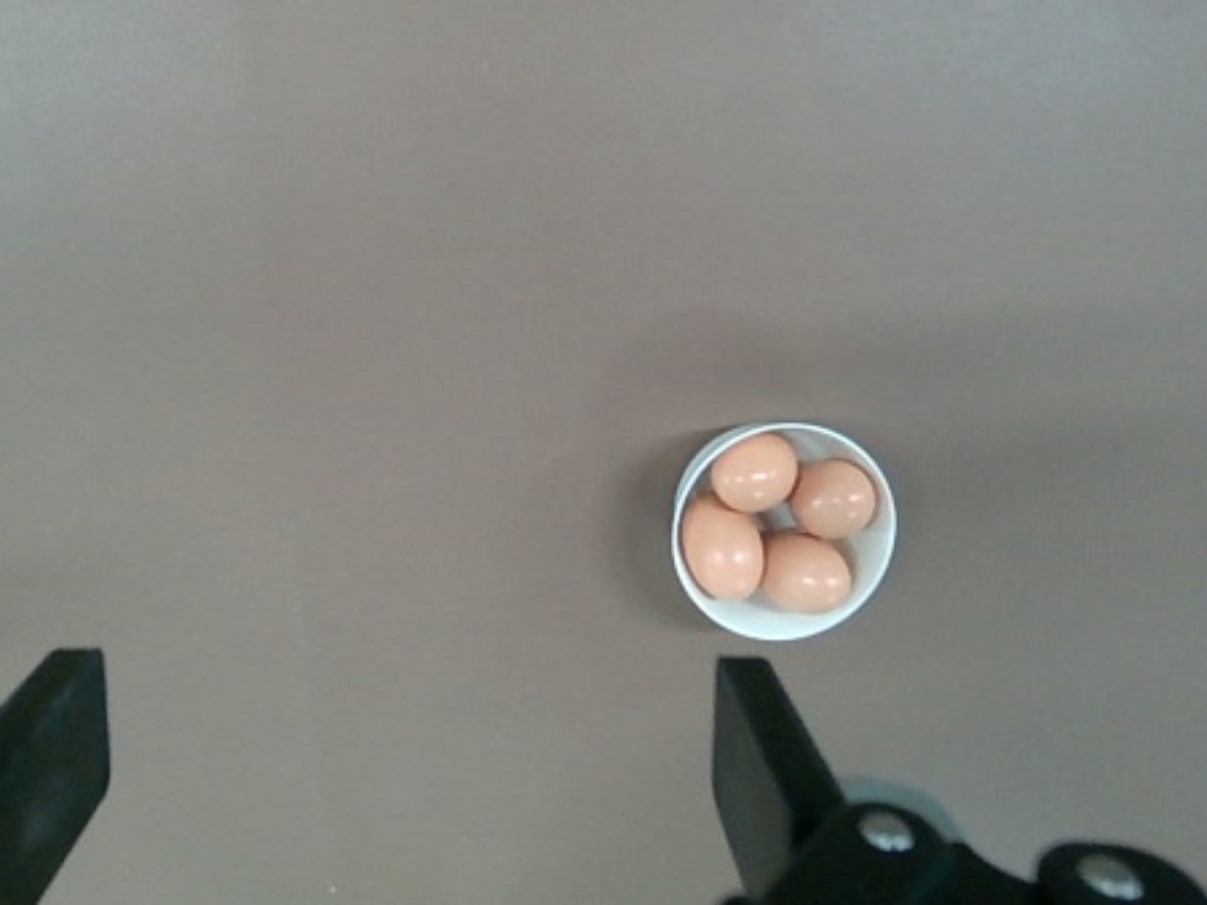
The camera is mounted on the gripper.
- The egg @ (723, 539) less wide than 2 centimetres? Return a boolean.
- false
- Compute the norm of the vector from the bowl @ (753, 617) to the egg @ (723, 539).
- about 5.0 centimetres
